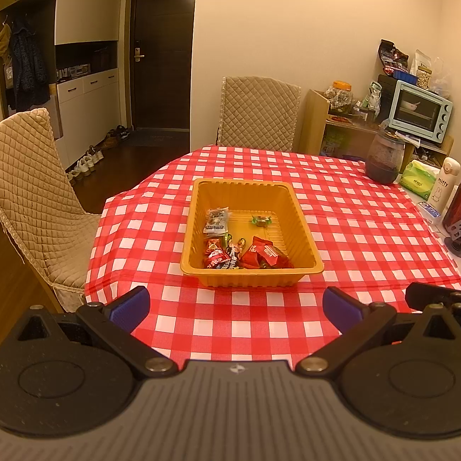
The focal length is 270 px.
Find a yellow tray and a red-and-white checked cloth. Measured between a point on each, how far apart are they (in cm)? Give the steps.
Yellow tray: at (248, 198), depth ≈ 59.3 cm
Red-and-white checked cloth: at (377, 245), depth ≈ 54.5 cm
Difference in the image plane ≈ 31.4 cm
Depth difference = 59.3 - 54.5 = 4.8 cm
Total distance = √(difference in the image plane² + depth difference²) = √(31.4² + 4.8²) = 31.8 cm
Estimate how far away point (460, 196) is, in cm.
56.8
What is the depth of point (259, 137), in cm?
144.8
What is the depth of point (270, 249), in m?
0.448
